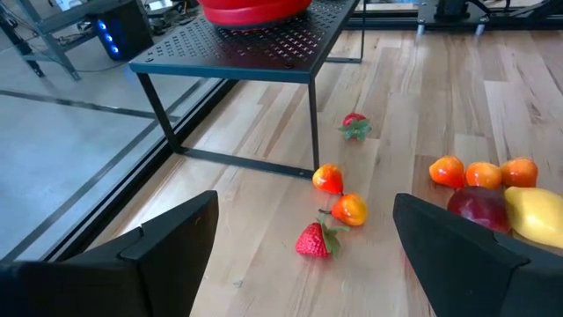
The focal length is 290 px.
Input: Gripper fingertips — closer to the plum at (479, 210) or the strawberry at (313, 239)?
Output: The strawberry.
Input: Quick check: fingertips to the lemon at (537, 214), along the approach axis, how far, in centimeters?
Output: ~10.8 centimetres.
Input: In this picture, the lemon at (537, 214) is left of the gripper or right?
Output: Right.
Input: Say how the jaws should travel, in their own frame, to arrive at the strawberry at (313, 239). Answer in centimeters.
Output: Right 1.7 centimetres, down 9.9 centimetres, forward 12.0 centimetres.
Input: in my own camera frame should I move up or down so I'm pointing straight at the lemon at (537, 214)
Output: Down.
